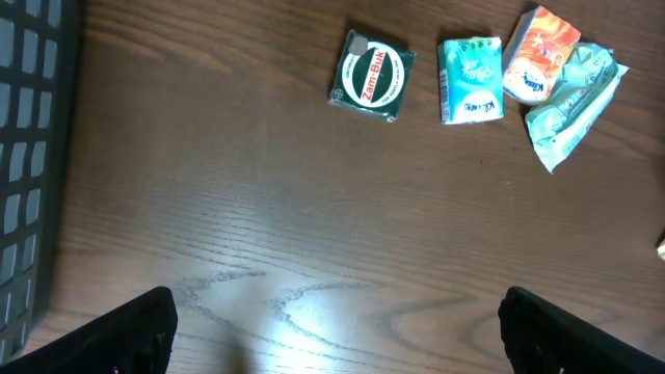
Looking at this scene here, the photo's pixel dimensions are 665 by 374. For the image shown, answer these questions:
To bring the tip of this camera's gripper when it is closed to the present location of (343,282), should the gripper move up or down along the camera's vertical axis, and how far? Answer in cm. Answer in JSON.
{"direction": "down", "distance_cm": 6.2}

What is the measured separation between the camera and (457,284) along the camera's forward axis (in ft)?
1.178

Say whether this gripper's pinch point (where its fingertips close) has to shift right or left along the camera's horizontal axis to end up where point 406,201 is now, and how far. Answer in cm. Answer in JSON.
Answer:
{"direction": "right", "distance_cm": 7.3}

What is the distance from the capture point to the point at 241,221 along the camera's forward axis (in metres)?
0.322

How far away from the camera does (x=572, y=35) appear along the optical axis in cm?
30.8

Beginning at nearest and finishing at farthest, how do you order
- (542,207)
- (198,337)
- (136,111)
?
(136,111) < (198,337) < (542,207)

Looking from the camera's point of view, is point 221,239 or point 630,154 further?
point 630,154

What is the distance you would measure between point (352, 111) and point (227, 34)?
0.432ft

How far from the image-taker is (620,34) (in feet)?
1.126

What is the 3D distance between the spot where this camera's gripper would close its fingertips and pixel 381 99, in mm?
235

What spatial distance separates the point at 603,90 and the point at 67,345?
1.298ft

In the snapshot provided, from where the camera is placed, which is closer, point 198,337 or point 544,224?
point 198,337

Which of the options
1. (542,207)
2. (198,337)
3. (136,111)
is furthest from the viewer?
(542,207)

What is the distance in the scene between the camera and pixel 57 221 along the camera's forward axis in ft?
0.990

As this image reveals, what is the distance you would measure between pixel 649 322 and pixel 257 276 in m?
0.459

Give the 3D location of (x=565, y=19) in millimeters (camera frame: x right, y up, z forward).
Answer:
(231, 169, 334)

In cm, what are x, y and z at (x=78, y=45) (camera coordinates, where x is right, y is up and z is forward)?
(-21.9, 12.2, 28.5)

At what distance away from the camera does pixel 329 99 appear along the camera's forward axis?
0.971 ft

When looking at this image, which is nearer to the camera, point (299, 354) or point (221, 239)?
point (221, 239)

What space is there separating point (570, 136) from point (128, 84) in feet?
1.326

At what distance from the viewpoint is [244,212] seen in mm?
321

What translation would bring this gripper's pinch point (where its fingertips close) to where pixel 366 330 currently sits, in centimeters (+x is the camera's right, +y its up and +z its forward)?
(3.4, -11.7, 25.8)

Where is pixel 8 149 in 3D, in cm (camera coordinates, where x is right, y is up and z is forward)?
(-22.4, 2.7, 23.0)

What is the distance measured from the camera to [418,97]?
32.6cm

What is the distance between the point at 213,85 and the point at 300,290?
212mm

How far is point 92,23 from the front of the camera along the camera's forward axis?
0.933 feet

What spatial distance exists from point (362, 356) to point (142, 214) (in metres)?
0.263
